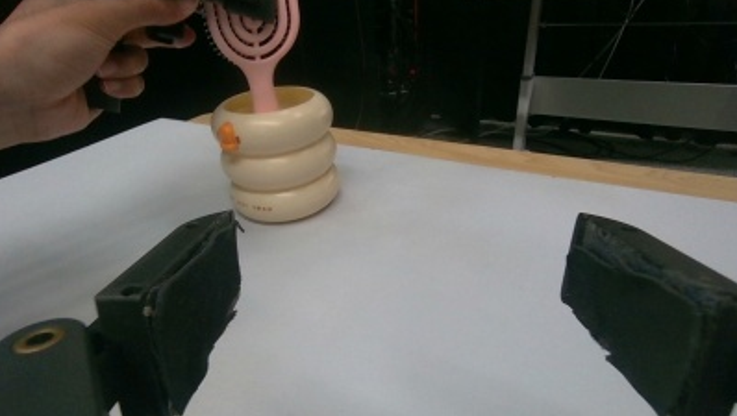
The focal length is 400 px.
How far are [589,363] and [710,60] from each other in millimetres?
1847

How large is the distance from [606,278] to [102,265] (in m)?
0.356

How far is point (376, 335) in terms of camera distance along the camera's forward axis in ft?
0.789

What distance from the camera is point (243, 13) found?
0.961 feet

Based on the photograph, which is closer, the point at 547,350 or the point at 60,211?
the point at 547,350

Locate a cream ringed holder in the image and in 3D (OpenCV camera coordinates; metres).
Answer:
(278,158), at (-0.072, -0.040, 0.321)

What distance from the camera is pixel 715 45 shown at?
148.9cm

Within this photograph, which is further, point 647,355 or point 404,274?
point 404,274

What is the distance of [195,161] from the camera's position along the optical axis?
48.9cm

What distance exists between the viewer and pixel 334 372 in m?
0.220

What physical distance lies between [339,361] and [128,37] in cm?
25.0

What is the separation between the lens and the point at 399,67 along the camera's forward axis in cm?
197.6

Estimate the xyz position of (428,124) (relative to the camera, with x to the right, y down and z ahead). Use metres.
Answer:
(0.324, -0.451, 2.193)

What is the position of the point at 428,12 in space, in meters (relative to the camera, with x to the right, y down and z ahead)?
(0.277, -0.908, 1.872)

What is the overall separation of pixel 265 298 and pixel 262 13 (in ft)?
0.682

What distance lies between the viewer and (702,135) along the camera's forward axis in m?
1.732

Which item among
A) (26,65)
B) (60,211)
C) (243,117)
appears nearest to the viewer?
(26,65)

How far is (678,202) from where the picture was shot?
0.339m
